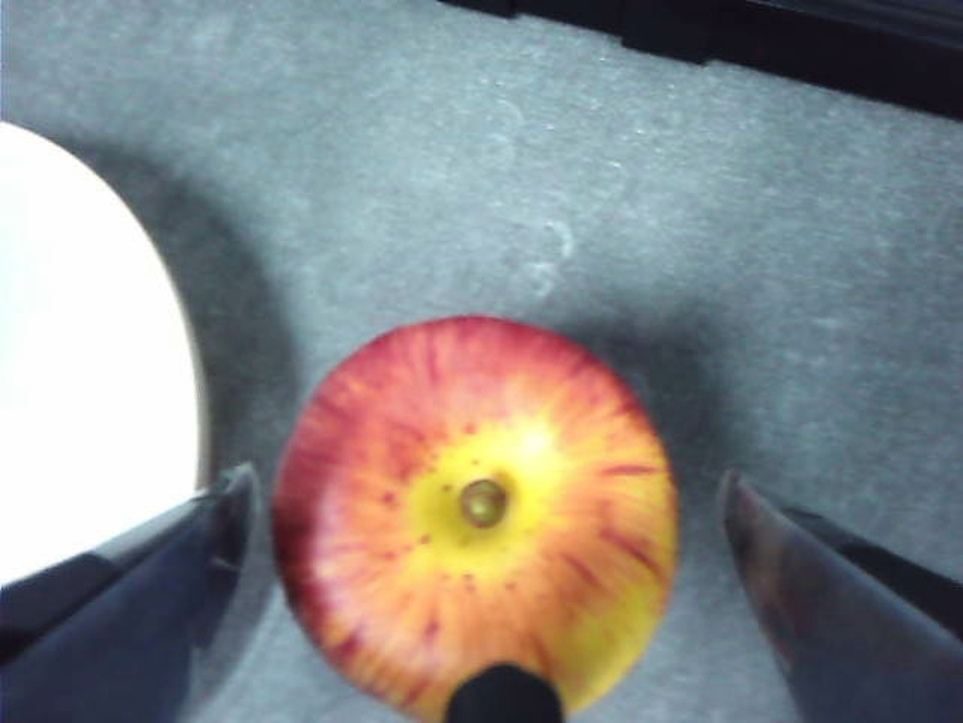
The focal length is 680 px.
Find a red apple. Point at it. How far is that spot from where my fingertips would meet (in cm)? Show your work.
Where the fingertips would meet: at (493, 490), depth ≈ 13.4 cm
Red apple: at (474, 514), depth ≈ 10.1 cm
Forward = object depth - fingertip depth = 10.1 - 13.4 = -3.3 cm
Right of the fingertips ≈ -0.3 cm
Down from the fingertips ≈ -0.3 cm
Total distance = √(forward² + right² + down²) = √((-3.3)² + (-0.3)² + (-0.3)²) = 3.3 cm
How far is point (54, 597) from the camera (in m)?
0.08
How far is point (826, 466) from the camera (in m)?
0.16
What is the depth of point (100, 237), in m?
0.17
